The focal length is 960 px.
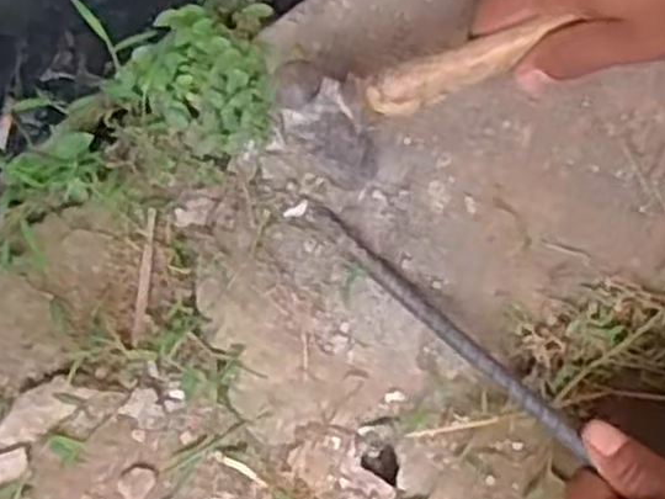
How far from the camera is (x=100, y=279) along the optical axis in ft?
1.76

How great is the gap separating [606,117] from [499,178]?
0.07 m

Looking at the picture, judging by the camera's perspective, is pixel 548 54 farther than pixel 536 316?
No

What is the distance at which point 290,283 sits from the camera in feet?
1.72

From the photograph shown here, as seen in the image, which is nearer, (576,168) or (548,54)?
(548,54)

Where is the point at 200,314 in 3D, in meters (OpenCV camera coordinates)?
(-0.072, 0.035, 0.522)

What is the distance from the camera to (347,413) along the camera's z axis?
52.5cm

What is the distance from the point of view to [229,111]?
52.9cm

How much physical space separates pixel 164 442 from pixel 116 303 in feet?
0.26

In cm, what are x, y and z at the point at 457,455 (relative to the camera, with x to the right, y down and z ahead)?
(6.5, 10.8, 53.3)

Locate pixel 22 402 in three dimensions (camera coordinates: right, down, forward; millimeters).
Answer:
(-164, 80, 507)

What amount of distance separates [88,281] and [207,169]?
0.09 metres

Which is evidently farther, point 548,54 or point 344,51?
point 344,51

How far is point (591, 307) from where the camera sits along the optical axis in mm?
544

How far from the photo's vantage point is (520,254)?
0.54 meters

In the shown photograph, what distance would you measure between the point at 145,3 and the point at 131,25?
21mm

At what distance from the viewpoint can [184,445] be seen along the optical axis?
1.719 ft

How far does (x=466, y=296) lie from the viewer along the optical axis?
53.8 cm

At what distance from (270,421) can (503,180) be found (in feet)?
0.61

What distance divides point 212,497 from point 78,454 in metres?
0.07

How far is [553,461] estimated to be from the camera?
53.7 centimetres
